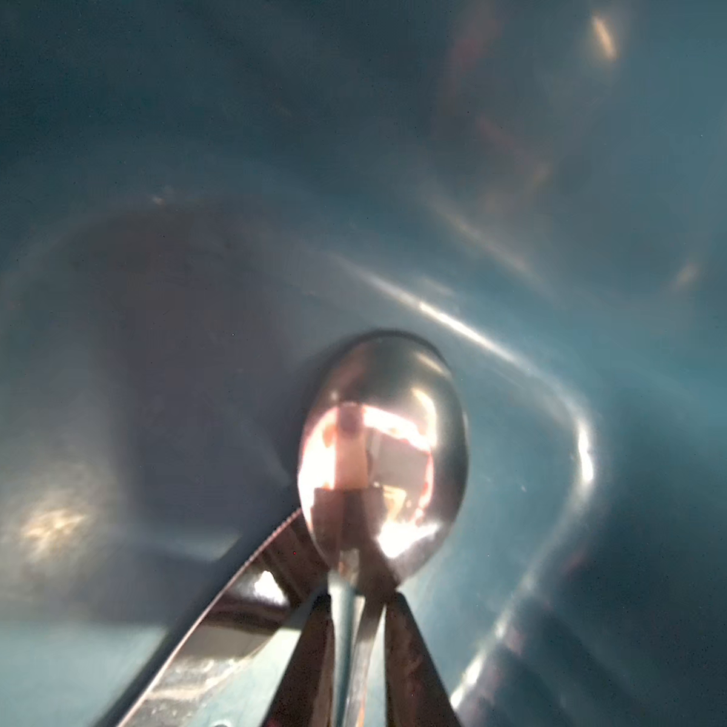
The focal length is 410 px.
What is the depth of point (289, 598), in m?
0.090
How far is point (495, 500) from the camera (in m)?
0.101
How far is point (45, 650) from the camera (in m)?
0.078
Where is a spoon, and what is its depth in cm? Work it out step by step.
Position in the image: (385, 435)
Opposite edges: (305, 521), (443, 539)
Size in pixels = √((443 − 305)² + (539 − 521)²) = 139 px
True size ≈ 3.1 cm
Depth = focal length × true size ÷ size in pixels = 410 × 3.1 ÷ 139 = 9.1 cm
